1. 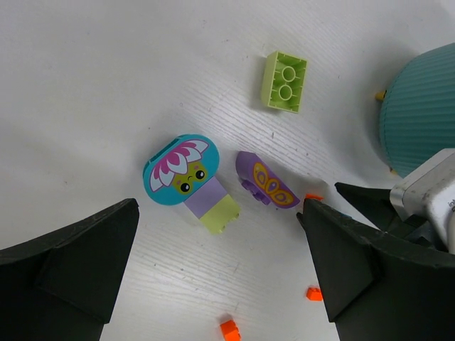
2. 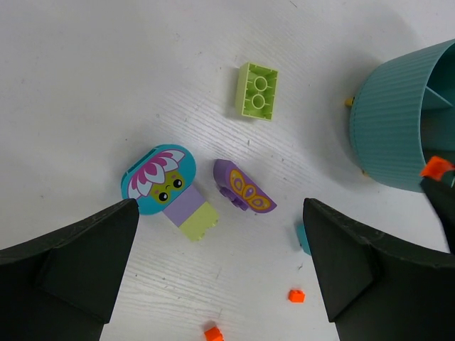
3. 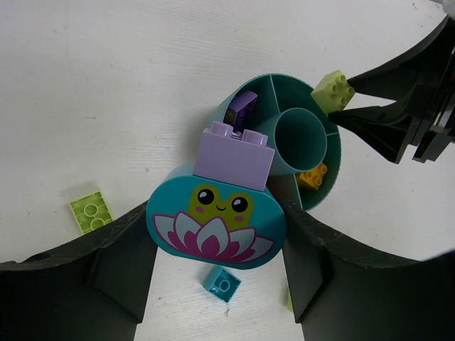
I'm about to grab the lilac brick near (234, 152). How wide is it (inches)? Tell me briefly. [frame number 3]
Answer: About 0.8 in.
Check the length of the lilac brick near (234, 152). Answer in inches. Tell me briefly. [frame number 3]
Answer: 1.2 in.
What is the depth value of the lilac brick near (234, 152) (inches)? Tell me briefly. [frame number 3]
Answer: It's about 4.5 in away.
